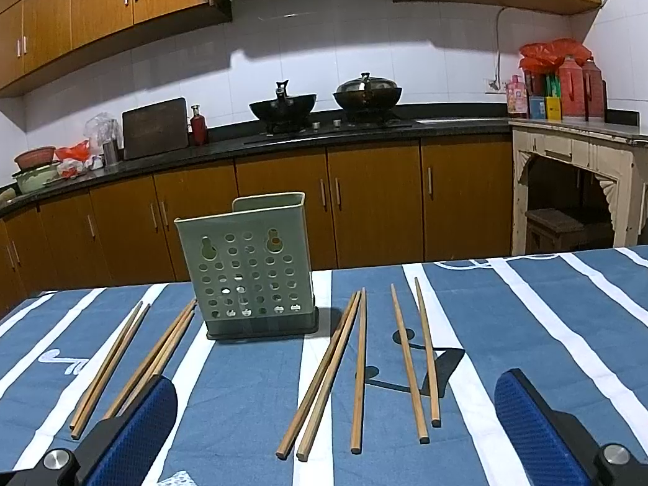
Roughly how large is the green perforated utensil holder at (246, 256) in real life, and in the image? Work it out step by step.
Physical span ≈ 15.6 cm
Edges: (238, 198), (254, 336)
Span in pixels = √((254 - 238)² + (336 - 198)²) = 139 px
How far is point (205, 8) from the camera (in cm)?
145.0
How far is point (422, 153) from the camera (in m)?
1.474
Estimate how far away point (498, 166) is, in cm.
148.1
